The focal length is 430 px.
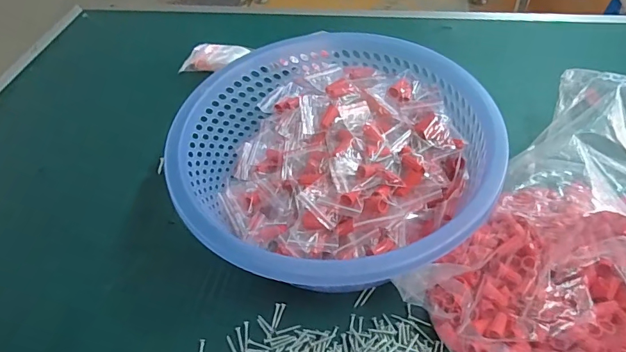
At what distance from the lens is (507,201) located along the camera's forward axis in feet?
1.31

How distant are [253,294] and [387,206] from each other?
13.9cm

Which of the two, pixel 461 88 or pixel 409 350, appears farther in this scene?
pixel 461 88

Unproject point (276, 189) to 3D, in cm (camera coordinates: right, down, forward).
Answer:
(-3.2, 1.2, 39.7)

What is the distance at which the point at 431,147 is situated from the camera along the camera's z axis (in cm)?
37.7

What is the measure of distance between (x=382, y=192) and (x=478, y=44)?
391 millimetres

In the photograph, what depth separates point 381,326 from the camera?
351 mm

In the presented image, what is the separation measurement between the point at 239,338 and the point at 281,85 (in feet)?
0.84

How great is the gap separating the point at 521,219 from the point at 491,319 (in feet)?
0.33

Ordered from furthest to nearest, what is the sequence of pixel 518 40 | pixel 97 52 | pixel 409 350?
1. pixel 97 52
2. pixel 518 40
3. pixel 409 350

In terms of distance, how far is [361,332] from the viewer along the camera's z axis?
1.151ft

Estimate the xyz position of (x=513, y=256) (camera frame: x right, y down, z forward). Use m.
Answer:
(0.166, 0.066, 0.353)

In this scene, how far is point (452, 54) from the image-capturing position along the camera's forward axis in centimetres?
63.5

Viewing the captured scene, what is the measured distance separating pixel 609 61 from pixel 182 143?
57.7cm

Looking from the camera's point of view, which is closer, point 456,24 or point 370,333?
point 370,333

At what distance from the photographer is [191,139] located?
0.38 meters

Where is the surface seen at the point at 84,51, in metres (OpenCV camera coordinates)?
(-0.356, -0.197, 0.688)

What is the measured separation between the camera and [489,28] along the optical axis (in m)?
0.62

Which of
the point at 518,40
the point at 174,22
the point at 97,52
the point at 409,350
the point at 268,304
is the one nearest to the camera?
the point at 409,350

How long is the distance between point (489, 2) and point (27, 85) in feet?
6.35

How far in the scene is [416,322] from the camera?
352 millimetres

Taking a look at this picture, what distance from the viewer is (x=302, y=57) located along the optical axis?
45.4 cm

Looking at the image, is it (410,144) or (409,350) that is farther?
(410,144)
